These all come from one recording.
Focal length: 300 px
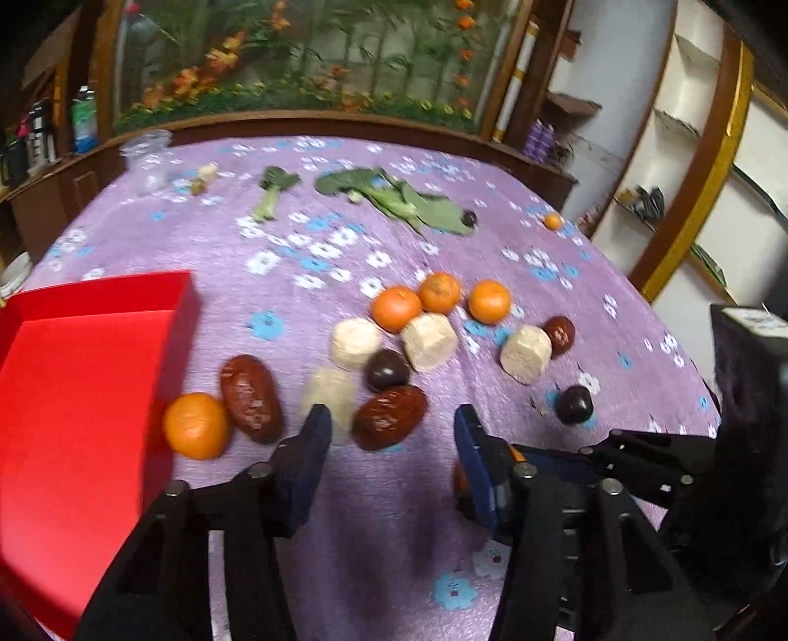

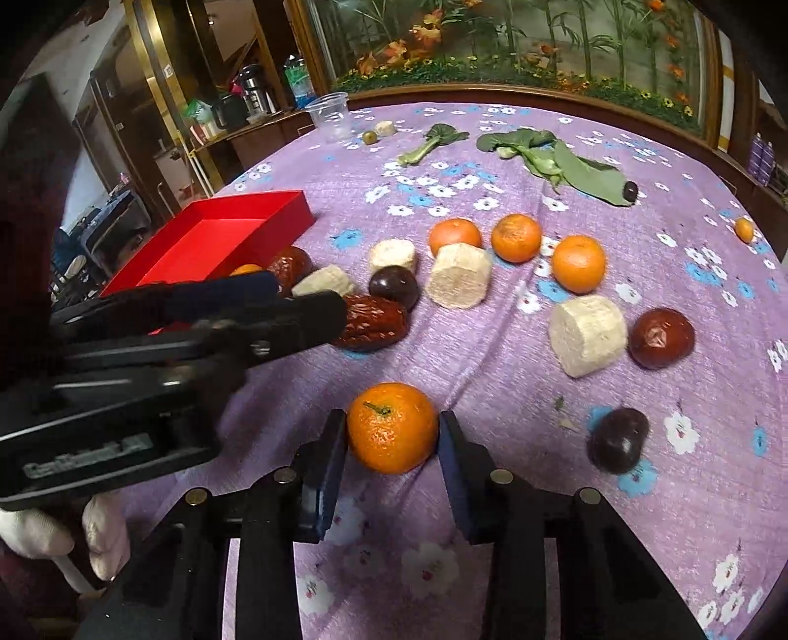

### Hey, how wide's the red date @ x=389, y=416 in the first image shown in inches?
1.0

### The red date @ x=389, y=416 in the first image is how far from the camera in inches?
5.5

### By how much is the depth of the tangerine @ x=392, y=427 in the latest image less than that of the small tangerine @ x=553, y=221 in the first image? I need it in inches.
13.4

